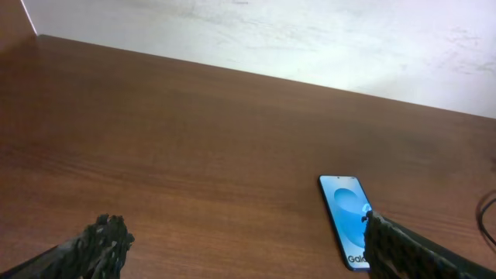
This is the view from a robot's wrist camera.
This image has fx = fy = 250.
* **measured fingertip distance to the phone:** 36.1cm
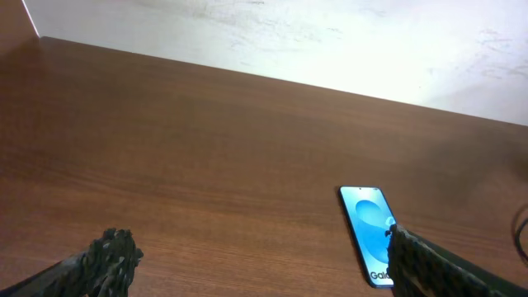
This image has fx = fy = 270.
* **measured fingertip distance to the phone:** 35.7cm
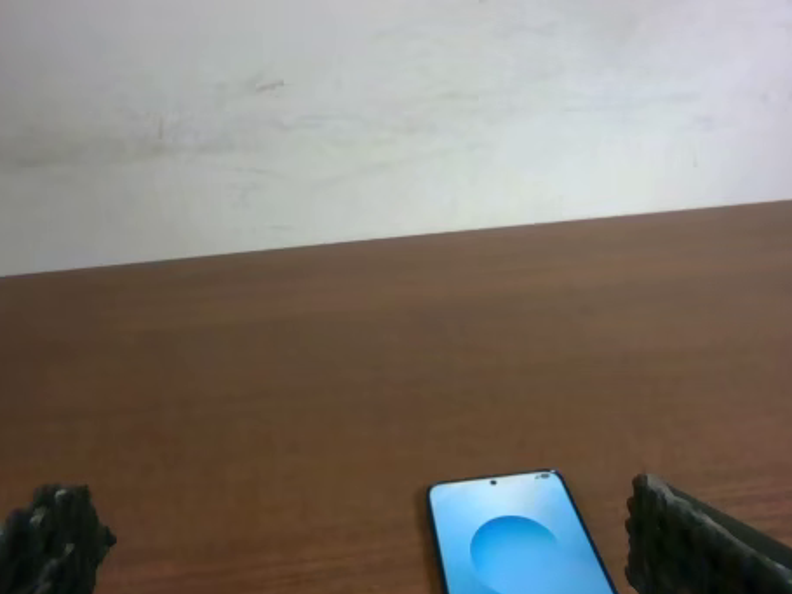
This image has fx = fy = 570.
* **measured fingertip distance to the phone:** 20.1cm
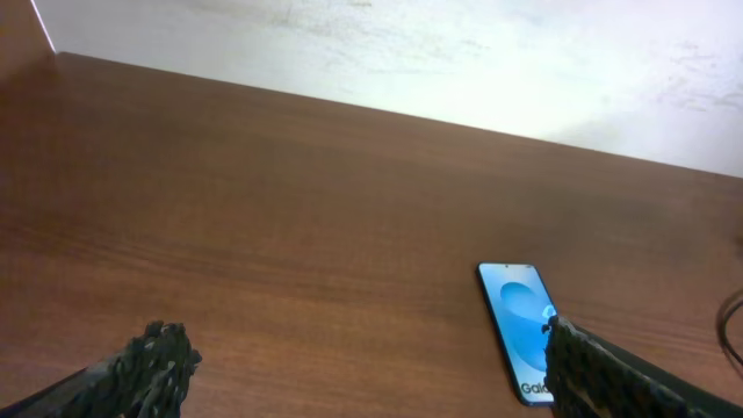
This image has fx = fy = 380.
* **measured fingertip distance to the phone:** 36.0cm
